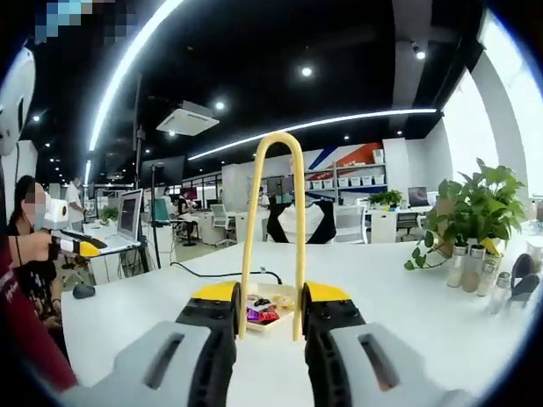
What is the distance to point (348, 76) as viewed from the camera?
7.264 ft

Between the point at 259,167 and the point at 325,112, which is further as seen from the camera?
the point at 325,112

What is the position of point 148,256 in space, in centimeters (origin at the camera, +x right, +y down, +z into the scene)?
(-147.6, 65.1, 181.3)

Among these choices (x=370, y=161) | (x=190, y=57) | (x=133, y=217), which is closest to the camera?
(x=133, y=217)

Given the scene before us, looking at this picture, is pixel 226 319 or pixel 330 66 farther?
pixel 330 66

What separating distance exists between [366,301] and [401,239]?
10.269 ft

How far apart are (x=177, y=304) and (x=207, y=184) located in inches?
215.09

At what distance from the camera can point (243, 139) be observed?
4.377 m

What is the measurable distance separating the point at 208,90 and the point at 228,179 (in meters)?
3.141

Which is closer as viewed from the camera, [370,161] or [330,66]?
[330,66]

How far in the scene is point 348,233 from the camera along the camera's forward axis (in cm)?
218.6

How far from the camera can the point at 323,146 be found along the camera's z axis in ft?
17.095

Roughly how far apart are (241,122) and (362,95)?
8.720 ft

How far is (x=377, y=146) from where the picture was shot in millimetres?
4276

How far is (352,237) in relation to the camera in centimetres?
217.9

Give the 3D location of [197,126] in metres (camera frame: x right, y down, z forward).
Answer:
(-1.397, -1.441, 3.070)

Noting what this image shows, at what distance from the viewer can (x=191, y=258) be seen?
10.124 ft

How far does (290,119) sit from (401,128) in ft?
9.869

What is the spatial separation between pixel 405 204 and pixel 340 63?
2337 mm

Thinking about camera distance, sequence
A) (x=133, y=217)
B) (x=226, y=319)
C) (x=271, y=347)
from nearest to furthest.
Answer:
(x=226, y=319) → (x=271, y=347) → (x=133, y=217)

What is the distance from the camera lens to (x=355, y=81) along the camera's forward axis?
2.290 metres

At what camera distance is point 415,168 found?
3.590 metres

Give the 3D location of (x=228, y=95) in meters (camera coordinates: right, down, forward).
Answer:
(-0.772, -1.923, 2.817)
